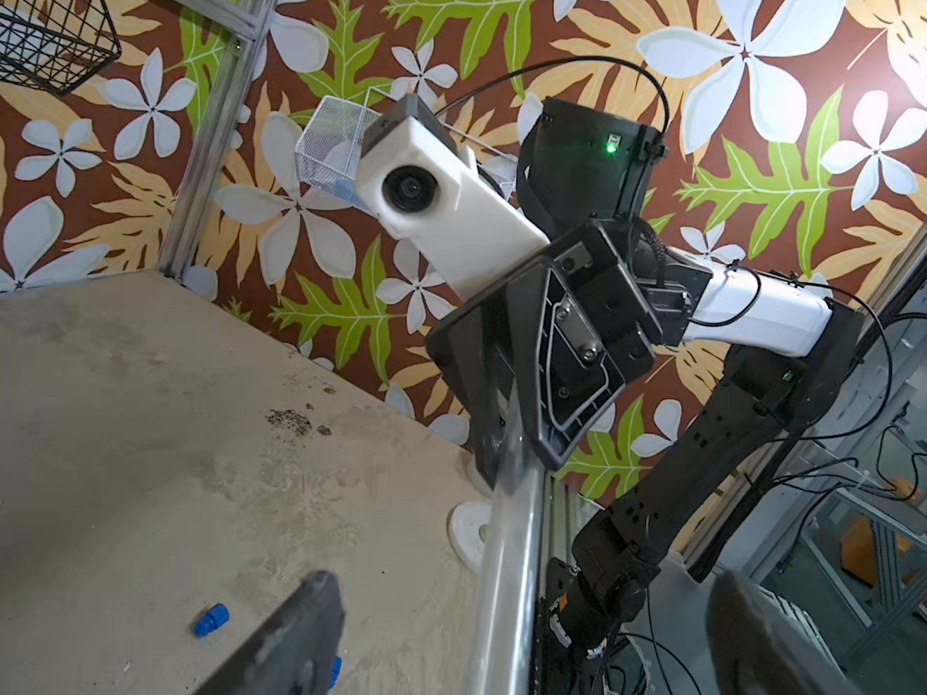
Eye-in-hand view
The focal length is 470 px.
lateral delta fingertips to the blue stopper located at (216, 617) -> left: 24.5 cm
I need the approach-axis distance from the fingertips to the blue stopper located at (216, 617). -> 17.7 cm
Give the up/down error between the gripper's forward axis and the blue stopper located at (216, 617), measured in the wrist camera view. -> down: 27.0 cm
